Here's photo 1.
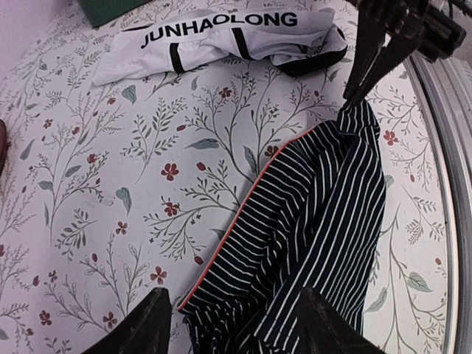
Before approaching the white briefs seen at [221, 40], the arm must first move 15 mm left and 112 mm up.
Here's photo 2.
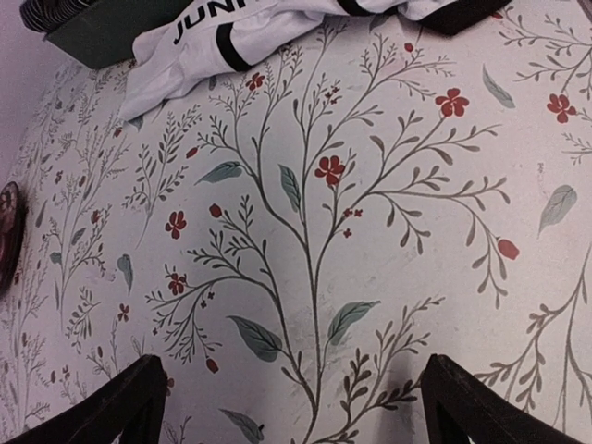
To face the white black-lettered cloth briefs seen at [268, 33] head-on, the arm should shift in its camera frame up.
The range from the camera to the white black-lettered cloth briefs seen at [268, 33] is 176 mm.
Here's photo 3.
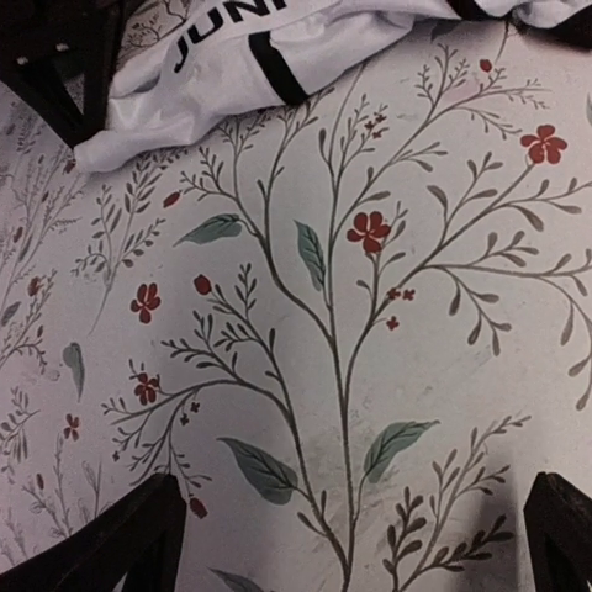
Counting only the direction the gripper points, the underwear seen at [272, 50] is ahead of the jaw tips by 122 mm.
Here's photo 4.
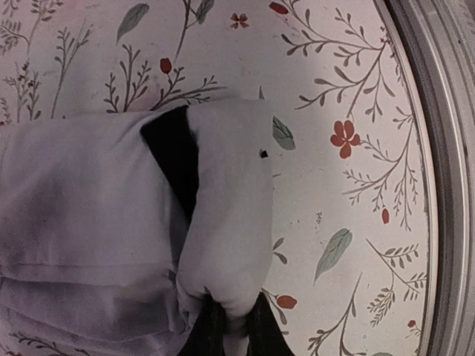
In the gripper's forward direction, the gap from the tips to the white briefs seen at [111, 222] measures 9 mm.
